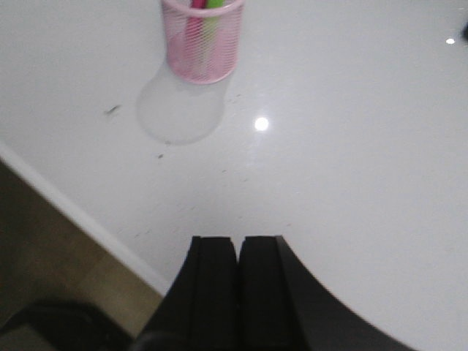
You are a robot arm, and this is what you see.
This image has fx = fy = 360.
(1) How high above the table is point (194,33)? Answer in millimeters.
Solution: 76mm
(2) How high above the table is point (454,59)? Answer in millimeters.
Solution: 0mm
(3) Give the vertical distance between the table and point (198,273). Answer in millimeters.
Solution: 226mm
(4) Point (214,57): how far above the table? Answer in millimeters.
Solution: 39mm
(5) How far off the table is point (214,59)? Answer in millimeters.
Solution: 37mm
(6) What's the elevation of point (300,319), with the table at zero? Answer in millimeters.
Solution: 245mm
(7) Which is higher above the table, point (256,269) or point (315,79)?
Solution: point (256,269)
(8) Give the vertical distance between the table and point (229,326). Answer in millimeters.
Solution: 241mm
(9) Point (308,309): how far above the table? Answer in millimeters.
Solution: 243mm
